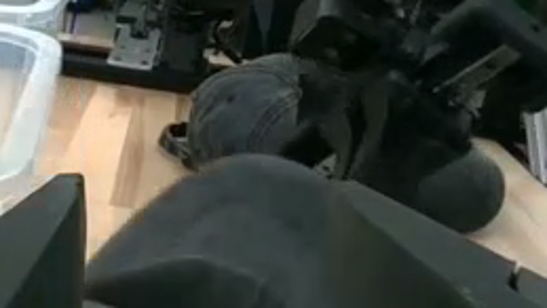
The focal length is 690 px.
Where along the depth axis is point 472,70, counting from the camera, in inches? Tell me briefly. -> Measured from the camera, point 472,70 is 14 in away.
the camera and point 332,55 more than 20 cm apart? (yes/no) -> yes
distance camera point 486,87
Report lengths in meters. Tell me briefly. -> The distance from the camera to point 486,87 is 0.37 m.
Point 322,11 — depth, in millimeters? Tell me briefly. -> Point 322,11 lies at roughly 394 mm from the camera.
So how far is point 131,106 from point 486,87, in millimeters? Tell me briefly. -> A string stretched from point 131,106 to point 486,87 would measure 409 mm.
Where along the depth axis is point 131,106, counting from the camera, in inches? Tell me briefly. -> From where the picture was taken, point 131,106 is about 27 in away.
